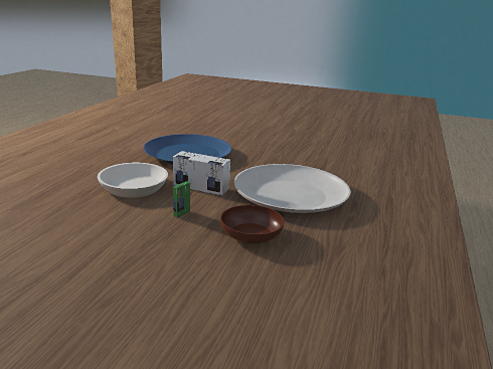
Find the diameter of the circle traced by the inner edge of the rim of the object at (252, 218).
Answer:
9.2cm.
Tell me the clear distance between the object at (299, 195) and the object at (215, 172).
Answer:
0.9cm.
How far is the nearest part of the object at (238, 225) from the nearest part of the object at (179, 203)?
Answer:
7.4cm.
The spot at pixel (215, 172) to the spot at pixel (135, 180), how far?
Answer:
16.2cm.
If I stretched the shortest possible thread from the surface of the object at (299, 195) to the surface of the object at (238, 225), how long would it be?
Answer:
2.1cm.
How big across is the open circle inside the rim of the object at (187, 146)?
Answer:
19.0cm.
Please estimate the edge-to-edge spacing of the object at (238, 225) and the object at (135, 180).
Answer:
15.6cm.
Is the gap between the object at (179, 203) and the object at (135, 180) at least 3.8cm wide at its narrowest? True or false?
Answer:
True.
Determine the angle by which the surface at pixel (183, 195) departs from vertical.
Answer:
0 degrees.
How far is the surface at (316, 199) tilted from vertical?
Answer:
90 degrees.
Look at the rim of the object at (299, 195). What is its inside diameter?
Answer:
20.0cm.
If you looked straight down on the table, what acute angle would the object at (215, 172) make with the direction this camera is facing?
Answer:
71 degrees.
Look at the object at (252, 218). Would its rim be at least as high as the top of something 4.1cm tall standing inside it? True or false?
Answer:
False.
